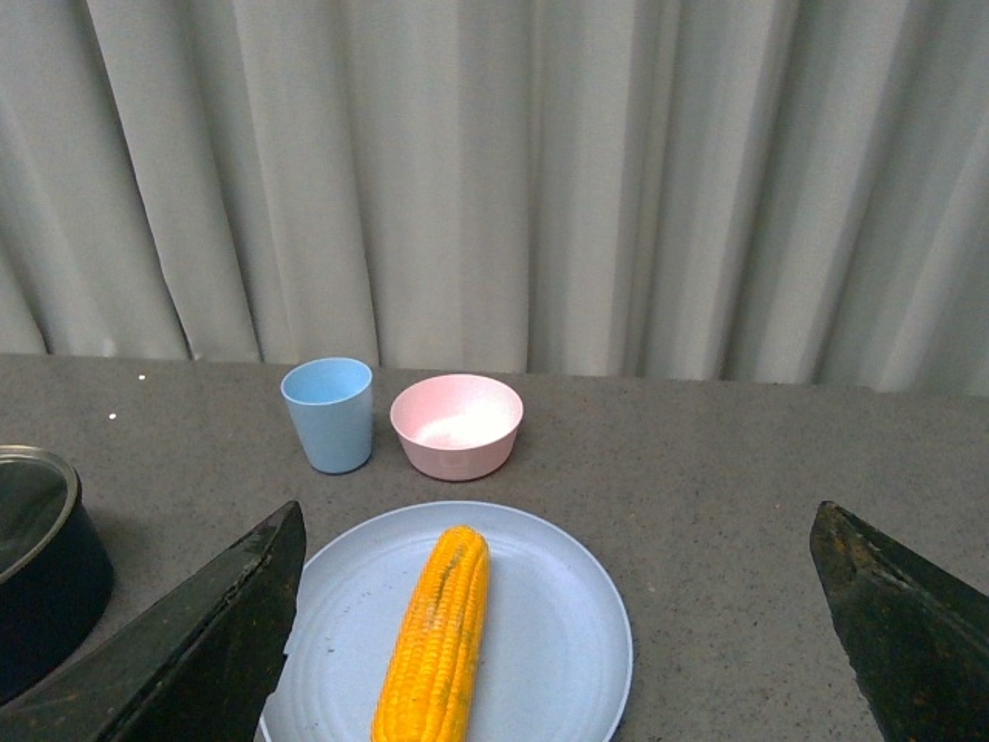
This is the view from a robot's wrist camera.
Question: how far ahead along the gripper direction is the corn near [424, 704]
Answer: roughly 0.11 m

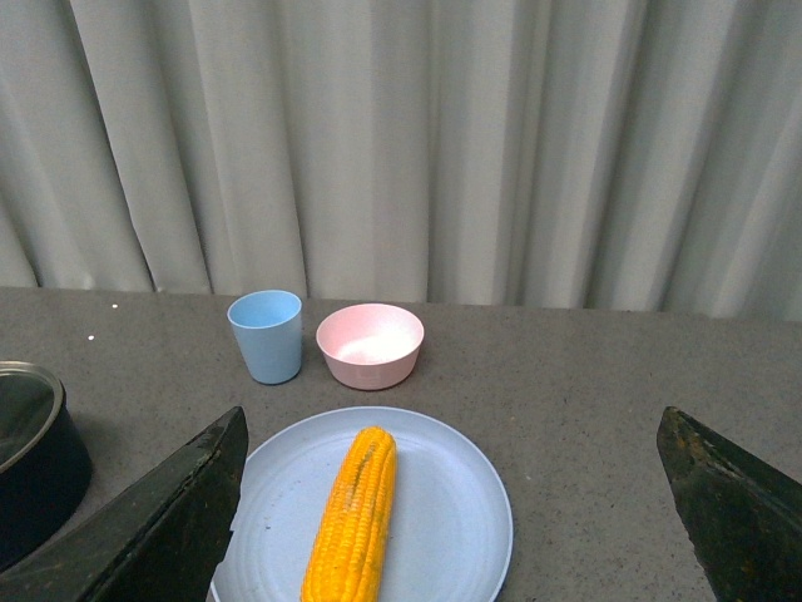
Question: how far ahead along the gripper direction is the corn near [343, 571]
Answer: roughly 0.11 m

